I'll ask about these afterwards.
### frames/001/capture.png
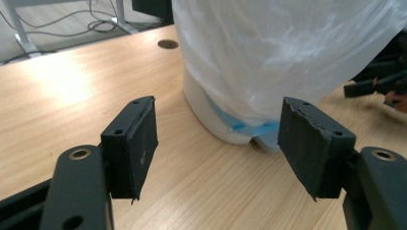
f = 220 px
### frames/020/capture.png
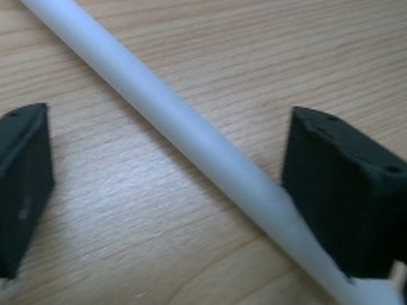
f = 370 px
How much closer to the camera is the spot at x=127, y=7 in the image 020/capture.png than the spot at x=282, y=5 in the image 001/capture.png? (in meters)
0.036 m.
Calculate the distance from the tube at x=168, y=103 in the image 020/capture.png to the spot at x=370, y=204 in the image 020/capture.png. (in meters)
0.058 m.
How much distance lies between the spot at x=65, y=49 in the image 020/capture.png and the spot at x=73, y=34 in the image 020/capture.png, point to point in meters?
0.010 m.
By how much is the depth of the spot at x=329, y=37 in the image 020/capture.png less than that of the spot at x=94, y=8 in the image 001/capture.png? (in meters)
2.041 m.
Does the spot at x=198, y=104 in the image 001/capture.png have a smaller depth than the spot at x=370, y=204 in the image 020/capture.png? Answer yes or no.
No.
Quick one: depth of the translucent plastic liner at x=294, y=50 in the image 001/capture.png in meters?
0.182 m.
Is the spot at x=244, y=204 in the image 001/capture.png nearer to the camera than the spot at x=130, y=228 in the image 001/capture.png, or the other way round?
The spot at x=130, y=228 in the image 001/capture.png.
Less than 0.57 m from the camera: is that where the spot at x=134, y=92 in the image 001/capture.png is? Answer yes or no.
Yes.
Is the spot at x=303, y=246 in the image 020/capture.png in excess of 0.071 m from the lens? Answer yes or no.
Yes.
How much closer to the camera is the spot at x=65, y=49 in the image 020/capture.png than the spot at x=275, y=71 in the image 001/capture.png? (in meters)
0.077 m.
